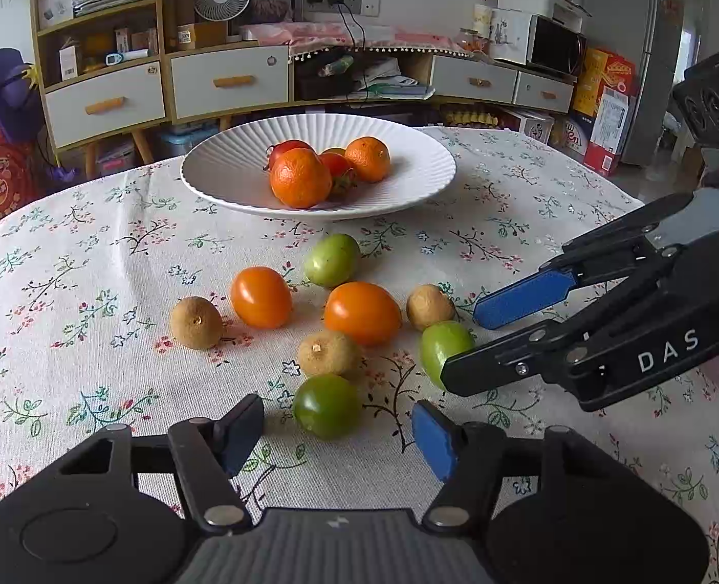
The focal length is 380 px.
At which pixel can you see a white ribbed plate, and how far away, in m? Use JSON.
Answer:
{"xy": [226, 172], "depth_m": 0.276}

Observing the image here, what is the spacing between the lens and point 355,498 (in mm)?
128

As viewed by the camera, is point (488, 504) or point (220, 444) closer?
point (488, 504)

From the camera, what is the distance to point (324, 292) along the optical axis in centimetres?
21.7

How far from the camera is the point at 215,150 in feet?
0.95

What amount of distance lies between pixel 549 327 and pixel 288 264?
0.16 m

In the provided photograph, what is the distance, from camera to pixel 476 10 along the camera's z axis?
1.33 m

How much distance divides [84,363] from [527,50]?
5.857 feet

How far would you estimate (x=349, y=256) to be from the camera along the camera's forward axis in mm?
212

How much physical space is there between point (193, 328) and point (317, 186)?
0.12m

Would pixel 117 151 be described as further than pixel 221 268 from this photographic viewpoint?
Yes

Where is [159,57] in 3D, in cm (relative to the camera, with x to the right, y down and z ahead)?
(-53.9, -66.8, 80.4)

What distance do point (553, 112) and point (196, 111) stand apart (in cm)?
163.4

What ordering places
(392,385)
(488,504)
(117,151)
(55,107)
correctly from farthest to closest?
(117,151)
(55,107)
(392,385)
(488,504)

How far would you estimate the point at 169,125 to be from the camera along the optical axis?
3.323 feet

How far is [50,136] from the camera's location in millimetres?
757

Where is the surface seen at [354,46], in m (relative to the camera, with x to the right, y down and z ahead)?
(-0.005, -0.796, 1.048)

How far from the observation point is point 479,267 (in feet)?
0.81
